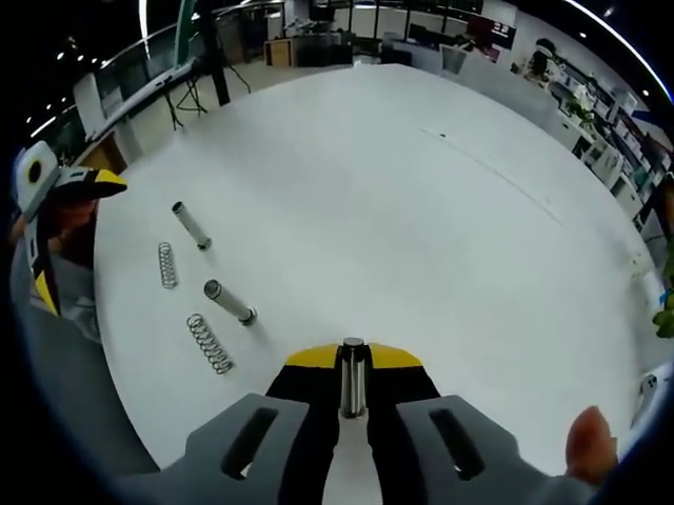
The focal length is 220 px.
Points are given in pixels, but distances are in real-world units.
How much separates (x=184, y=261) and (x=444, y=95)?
0.74m

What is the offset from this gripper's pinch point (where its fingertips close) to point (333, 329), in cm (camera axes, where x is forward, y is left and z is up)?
(3.2, 1.3, 0.2)

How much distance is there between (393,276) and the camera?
0.601 feet

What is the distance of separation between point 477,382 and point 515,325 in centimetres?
6.8

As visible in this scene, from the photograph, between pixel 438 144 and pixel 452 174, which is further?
pixel 438 144

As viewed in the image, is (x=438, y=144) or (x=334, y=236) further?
(x=438, y=144)

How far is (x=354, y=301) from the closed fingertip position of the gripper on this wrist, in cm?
5.0

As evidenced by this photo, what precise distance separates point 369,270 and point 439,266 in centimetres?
6.5

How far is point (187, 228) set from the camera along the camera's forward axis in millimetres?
167

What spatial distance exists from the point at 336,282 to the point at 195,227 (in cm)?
14.0

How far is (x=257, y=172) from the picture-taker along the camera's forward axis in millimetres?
260

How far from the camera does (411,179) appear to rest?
10.02 inches

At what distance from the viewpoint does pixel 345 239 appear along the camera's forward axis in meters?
0.20

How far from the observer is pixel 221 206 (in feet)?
0.74

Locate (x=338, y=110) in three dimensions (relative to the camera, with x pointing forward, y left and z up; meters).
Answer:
(0.369, 0.014, 0.265)

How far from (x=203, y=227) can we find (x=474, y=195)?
1.068 feet

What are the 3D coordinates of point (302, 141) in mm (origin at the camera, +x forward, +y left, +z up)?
(300, 64, 160)

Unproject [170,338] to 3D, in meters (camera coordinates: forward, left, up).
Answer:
(0.142, 0.158, -0.080)

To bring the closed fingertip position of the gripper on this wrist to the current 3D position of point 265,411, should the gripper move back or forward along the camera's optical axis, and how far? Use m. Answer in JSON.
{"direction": "back", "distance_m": 0.074}

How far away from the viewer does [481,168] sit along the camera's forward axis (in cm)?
28.4

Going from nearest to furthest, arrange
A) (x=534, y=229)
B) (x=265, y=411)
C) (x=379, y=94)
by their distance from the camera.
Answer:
(x=265, y=411), (x=534, y=229), (x=379, y=94)

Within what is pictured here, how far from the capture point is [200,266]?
0.601 ft

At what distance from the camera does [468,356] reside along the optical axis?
14.3 centimetres

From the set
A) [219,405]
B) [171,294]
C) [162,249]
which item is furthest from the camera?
[162,249]

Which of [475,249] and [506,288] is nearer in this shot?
[506,288]

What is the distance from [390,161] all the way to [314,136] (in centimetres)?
12.7

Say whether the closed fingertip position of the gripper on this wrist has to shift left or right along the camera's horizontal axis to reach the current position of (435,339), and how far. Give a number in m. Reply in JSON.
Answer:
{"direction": "right", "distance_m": 0.065}
